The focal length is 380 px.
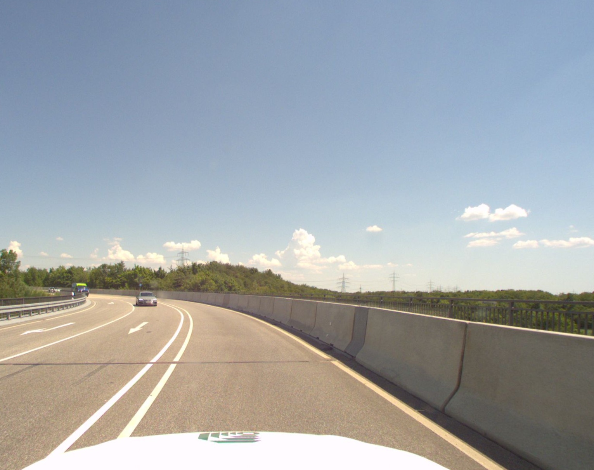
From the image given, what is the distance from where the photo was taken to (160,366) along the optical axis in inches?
281

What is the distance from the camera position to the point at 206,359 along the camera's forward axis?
8109mm

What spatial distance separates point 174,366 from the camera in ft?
23.6

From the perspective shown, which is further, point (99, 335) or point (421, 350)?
point (99, 335)

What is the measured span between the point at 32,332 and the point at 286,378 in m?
11.8

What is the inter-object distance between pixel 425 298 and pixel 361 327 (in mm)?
4220

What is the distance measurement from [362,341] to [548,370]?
16.2 feet

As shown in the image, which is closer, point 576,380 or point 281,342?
point 576,380

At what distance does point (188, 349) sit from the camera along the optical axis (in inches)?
380

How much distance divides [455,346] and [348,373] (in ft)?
7.83

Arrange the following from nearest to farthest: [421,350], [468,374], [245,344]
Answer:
[468,374]
[421,350]
[245,344]

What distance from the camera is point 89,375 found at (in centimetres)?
615

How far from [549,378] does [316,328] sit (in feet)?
29.3

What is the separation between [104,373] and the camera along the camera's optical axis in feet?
21.1

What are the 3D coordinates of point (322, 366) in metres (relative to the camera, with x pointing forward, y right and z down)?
(7.77, 0.50, 2.67)

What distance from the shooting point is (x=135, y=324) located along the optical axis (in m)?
16.1

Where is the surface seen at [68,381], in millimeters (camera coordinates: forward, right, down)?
(5690, -3986, 2478)

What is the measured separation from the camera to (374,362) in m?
7.40

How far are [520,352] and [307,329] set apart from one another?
9228 mm

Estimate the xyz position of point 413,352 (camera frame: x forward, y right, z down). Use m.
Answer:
(6.31, 1.80, 1.86)

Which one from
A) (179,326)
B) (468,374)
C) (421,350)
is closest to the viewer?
(468,374)

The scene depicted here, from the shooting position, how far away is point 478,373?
4.76 metres

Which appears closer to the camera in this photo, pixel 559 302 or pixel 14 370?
pixel 14 370
